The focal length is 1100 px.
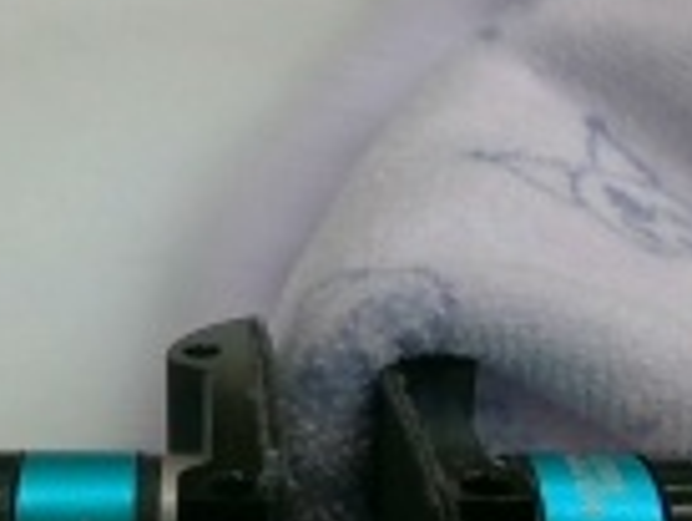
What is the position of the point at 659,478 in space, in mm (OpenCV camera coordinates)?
(24, 17, 88)

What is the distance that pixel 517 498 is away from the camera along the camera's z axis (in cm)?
7.9

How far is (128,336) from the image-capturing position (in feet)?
0.569

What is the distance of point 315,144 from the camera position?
0.213m

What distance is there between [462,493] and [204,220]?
0.395ft

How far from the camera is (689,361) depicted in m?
0.118

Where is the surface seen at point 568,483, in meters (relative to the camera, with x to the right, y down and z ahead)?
(0.017, 0.017, 0.086)

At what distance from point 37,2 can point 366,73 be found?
68 millimetres

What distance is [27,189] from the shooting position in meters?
0.188

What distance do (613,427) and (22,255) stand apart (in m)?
0.103

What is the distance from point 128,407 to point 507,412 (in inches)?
2.65

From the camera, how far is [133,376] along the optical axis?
0.553ft

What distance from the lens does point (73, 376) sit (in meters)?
0.165

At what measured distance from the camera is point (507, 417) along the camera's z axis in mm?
121

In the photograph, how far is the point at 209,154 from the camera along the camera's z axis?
204 millimetres

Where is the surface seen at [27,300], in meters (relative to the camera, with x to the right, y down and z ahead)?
(-0.052, 0.006, 0.173)
